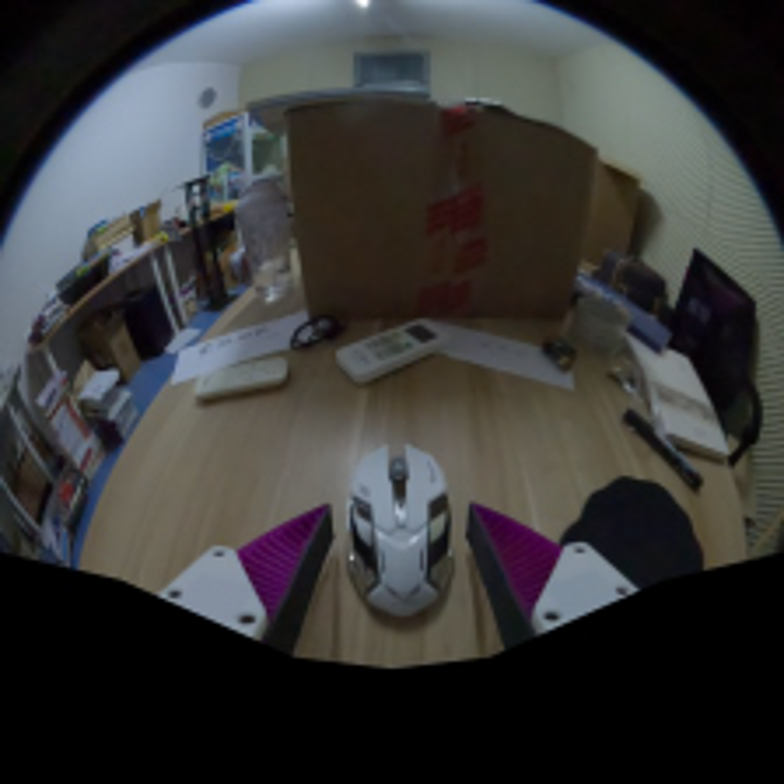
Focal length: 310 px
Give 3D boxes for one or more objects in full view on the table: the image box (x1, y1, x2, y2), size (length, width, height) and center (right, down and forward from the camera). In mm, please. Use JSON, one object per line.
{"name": "white computer mouse", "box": [346, 444, 455, 616], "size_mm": [118, 66, 41], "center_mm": [4, 89, 187]}

